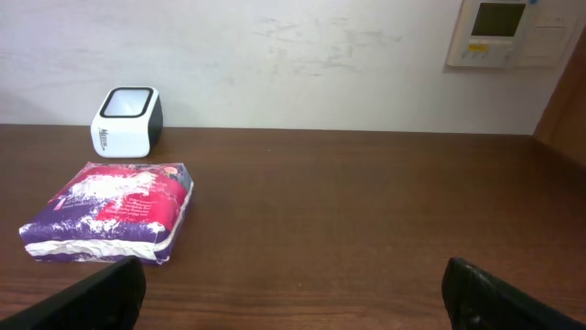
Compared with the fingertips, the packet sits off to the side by 17.4 cm to the left.
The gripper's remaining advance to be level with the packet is 16.6 cm.
